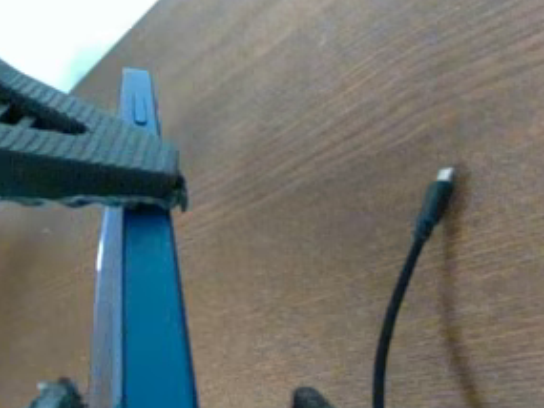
Q1. How far are pixel (417, 267) and pixel (207, 393) from each other, in centimetres?
A1. 15.1

Q2. Say whether pixel (113, 69) sits closer to the lens than pixel (489, 307) does.
A2. No.

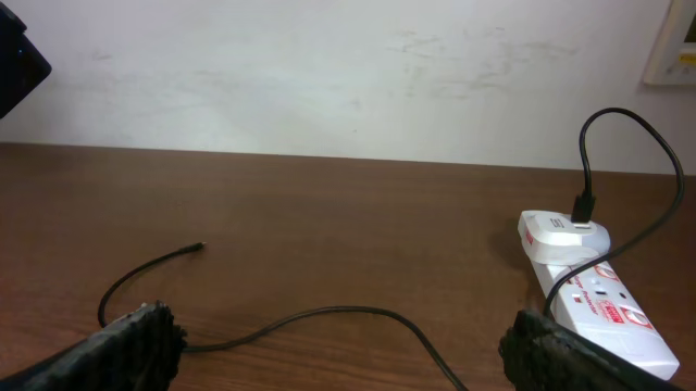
Q3. How far are pixel (287, 113) and pixel (289, 34) from each other, in centimetres?
A3. 12.9

Q4. Say whether pixel (551, 294) sits closer to the lens than pixel (289, 34) does.
A4. Yes.

